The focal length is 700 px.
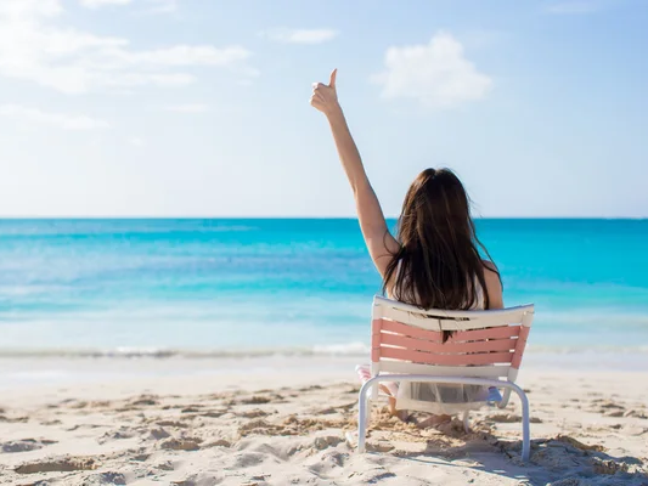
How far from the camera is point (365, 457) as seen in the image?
335cm

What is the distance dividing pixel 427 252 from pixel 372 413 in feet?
5.07

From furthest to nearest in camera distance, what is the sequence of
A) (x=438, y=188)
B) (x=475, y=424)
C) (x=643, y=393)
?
(x=643, y=393) > (x=475, y=424) > (x=438, y=188)

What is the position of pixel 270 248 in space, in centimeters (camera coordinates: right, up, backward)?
(-312, -32, -4093)

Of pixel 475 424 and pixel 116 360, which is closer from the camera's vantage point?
pixel 475 424

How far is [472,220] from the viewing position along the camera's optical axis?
329 centimetres

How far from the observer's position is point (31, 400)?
19.7 ft

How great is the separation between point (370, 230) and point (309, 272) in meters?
22.4

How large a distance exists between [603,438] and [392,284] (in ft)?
6.23

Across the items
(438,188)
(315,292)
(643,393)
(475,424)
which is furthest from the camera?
(315,292)

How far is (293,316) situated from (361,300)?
3.48 m

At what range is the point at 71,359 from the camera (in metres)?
8.87

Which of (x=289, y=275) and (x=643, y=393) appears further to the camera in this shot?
(x=289, y=275)

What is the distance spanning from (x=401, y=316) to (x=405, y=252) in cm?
30

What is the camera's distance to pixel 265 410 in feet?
17.1

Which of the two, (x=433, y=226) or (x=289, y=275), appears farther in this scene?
(x=289, y=275)

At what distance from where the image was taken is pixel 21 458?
3.70 m

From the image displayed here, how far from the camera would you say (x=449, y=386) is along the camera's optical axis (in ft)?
11.8

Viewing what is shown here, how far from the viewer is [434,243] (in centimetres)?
322

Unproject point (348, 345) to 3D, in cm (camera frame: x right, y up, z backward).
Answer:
(36, -151, -1030)

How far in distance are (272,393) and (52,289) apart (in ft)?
50.2

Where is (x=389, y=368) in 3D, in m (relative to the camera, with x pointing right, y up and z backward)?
(0.32, -0.62, -3.44)

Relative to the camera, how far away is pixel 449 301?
3.27m
